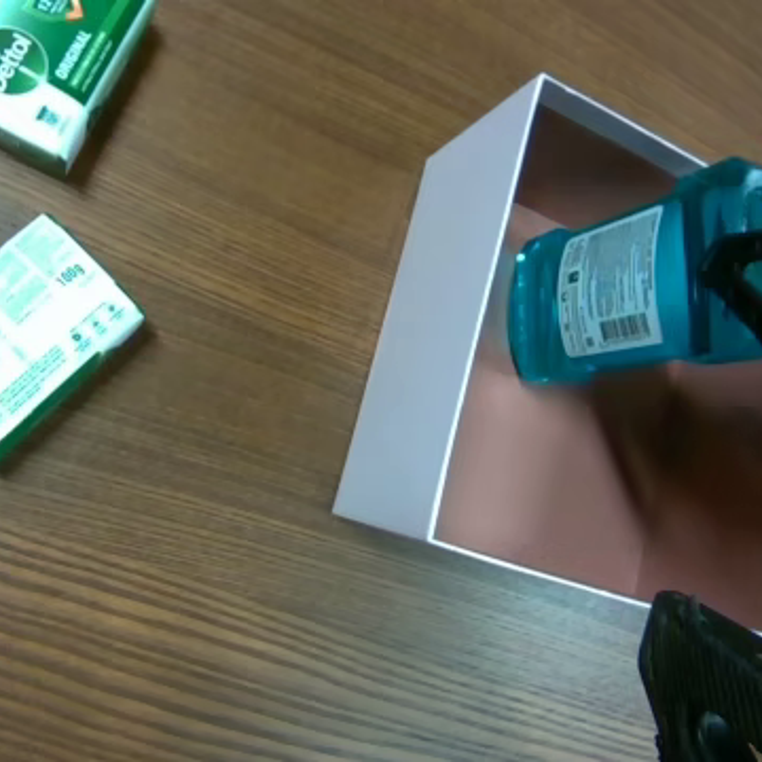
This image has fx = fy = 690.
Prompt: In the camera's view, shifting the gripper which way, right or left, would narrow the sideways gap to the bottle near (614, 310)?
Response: right

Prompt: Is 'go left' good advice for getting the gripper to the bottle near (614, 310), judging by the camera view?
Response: no

